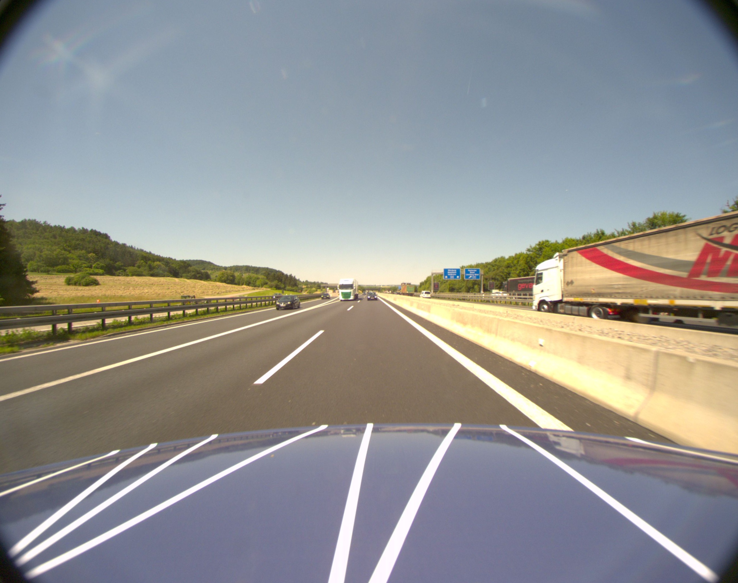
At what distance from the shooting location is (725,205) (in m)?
31.5

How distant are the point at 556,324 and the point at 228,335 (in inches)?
469

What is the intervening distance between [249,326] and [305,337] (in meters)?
5.41

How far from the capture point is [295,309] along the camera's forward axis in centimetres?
2536

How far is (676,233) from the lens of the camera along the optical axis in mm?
9619

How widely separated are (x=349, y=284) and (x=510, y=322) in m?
37.5

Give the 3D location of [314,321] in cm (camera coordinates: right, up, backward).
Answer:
(-326, -155, -1507)

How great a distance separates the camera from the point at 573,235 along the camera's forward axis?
58947 millimetres

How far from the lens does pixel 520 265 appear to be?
75063mm

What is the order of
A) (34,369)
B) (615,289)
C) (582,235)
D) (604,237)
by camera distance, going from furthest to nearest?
(582,235) > (604,237) > (615,289) > (34,369)

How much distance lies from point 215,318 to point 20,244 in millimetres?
47284

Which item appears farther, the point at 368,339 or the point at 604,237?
the point at 604,237

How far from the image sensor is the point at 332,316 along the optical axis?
1773 cm

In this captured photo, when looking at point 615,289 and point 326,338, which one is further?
point 615,289

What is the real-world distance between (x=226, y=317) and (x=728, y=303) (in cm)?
2507

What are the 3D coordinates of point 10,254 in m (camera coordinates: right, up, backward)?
(-48.01, 5.30, -34.57)

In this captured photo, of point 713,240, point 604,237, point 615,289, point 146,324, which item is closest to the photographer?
point 713,240

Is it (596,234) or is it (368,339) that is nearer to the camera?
(368,339)

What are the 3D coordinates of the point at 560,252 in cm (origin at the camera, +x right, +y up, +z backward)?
(3843, 857, -5244)

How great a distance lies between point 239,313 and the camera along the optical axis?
865 inches

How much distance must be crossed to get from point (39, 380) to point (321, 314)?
14.1 m

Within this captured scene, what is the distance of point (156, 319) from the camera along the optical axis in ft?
51.2

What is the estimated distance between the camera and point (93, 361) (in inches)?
276
